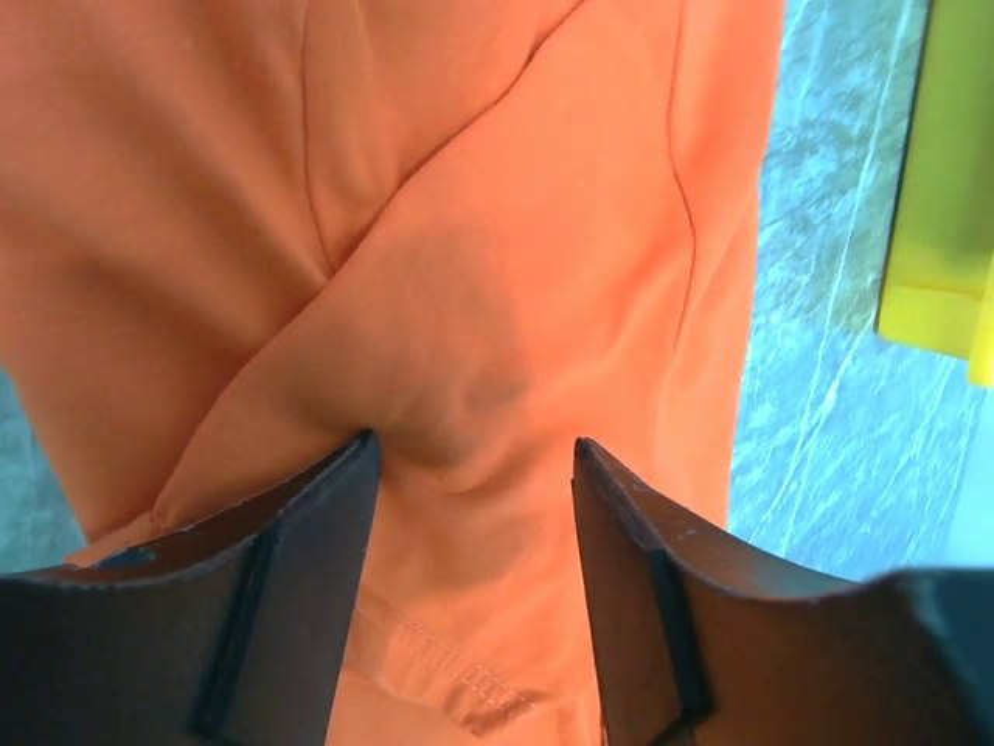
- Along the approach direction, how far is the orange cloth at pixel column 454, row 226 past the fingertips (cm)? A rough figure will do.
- around 4 cm
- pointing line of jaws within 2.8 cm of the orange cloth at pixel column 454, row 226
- no
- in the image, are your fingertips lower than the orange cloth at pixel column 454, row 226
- yes
